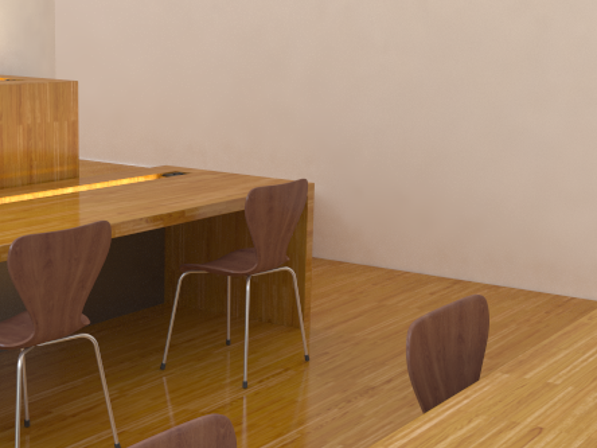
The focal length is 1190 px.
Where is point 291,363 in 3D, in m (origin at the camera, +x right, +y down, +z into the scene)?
(-0.03, 0.52, 4.42)

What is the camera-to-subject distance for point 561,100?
5532 mm

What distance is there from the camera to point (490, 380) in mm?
2273

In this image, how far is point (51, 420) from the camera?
3.76 meters

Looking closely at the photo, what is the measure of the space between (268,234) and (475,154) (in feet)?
6.37

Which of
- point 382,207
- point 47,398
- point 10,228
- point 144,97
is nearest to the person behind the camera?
point 10,228

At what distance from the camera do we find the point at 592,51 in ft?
17.8

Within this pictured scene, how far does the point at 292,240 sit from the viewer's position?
4882 mm

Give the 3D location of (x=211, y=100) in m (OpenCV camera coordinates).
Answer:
(-0.47, -0.68, 6.60)

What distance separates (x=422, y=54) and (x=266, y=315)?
5.51 feet

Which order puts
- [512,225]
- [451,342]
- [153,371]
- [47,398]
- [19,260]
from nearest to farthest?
[451,342], [19,260], [47,398], [153,371], [512,225]

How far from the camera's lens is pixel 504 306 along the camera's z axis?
5.40m

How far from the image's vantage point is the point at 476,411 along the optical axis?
2.09m

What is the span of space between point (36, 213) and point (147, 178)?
100 centimetres

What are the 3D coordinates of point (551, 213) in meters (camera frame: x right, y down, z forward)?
(1.21, -0.05, 5.63)

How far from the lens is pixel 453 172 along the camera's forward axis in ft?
19.3

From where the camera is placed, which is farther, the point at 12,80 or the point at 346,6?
the point at 346,6

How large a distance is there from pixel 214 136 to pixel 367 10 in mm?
1172

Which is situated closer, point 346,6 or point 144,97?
point 346,6

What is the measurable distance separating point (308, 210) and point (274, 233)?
651 millimetres

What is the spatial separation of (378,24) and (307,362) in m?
2.20

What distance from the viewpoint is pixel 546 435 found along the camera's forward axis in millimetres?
1977

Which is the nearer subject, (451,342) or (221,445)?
(221,445)
